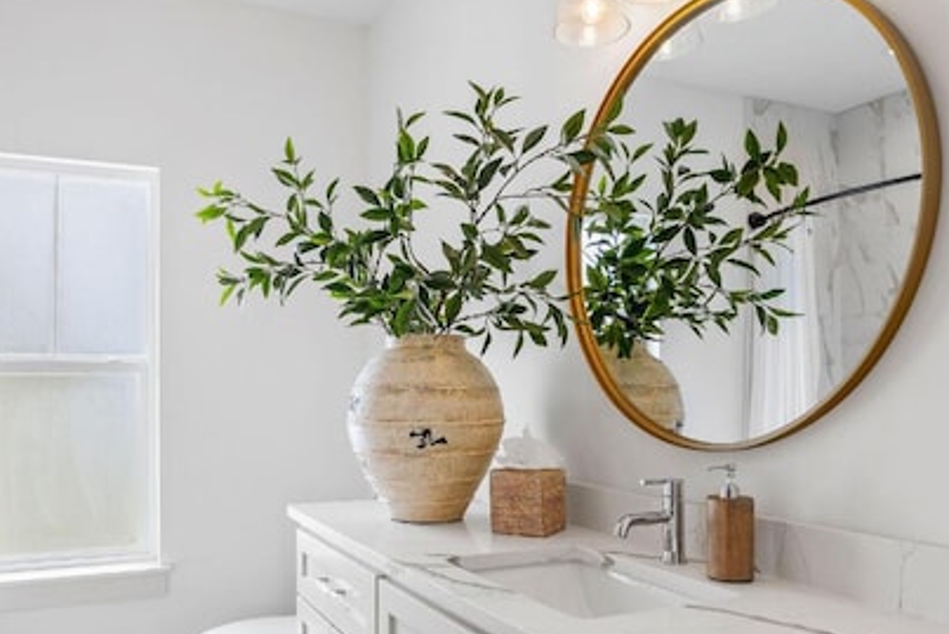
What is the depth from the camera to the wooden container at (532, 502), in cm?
173.3
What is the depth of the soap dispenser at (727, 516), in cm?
130.8
